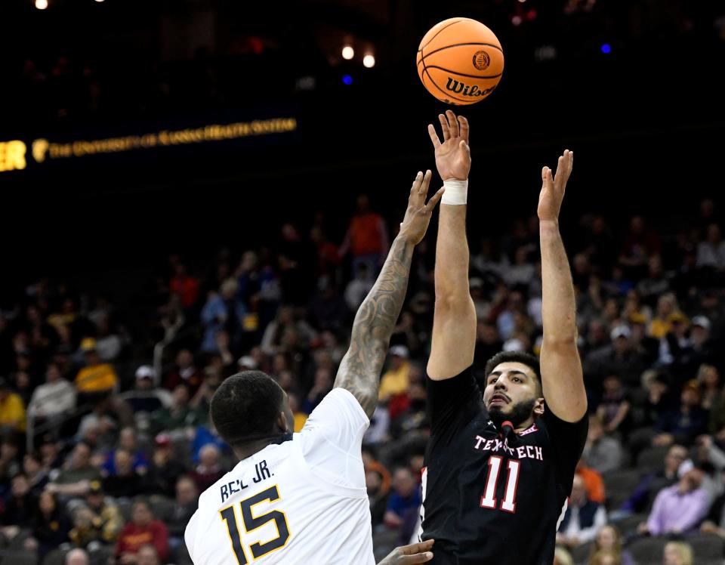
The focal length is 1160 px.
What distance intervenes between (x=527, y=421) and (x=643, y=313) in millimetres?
10546

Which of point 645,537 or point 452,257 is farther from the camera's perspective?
point 645,537

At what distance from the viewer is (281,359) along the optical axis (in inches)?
636

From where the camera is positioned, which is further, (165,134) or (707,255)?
(165,134)

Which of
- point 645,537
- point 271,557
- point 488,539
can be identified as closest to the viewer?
point 271,557

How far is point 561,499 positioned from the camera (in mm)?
4801

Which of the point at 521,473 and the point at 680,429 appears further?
the point at 680,429

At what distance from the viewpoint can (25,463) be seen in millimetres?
16469

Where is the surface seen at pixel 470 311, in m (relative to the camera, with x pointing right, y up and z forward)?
(0.46, -0.12, 4.95)

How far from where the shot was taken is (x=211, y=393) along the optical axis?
1631cm

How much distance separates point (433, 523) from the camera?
190 inches

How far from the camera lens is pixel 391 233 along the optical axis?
2028cm

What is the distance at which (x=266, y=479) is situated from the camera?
399cm

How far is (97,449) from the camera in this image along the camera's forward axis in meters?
16.2

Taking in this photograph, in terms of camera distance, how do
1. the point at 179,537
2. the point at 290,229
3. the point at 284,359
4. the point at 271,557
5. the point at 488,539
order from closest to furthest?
the point at 271,557
the point at 488,539
the point at 179,537
the point at 284,359
the point at 290,229

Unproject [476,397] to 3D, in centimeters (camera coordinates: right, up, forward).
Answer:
(50, -50, 509)

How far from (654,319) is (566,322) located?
10.7m

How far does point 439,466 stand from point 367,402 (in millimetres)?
887

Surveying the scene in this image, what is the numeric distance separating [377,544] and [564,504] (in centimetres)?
757

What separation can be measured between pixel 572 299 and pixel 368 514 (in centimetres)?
136

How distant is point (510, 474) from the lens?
4770mm

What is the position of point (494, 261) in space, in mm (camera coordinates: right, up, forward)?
(2052, 323, 18109)

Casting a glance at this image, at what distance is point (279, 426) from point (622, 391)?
9.80 meters
